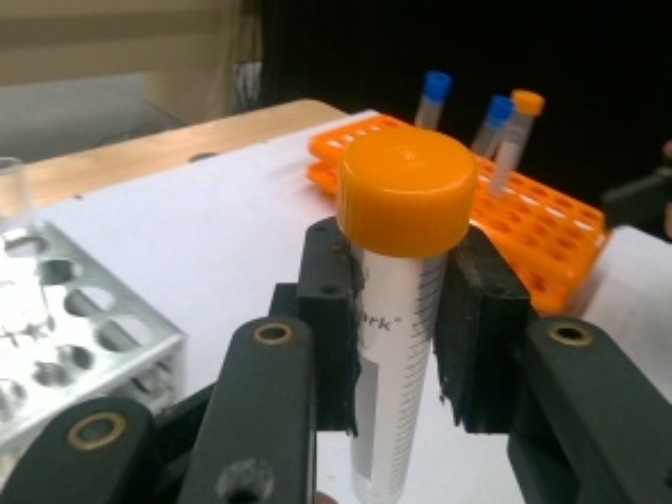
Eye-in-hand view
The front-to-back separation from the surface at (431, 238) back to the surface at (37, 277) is 119 millimeters.
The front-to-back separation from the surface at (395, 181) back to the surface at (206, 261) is 266 millimeters.
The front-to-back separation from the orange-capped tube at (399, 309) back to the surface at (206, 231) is 282 millimeters.
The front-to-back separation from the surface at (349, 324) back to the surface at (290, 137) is 457 millimeters.
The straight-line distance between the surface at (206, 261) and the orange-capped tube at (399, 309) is 274 millimeters.
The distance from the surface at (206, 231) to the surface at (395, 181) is 313 millimeters.
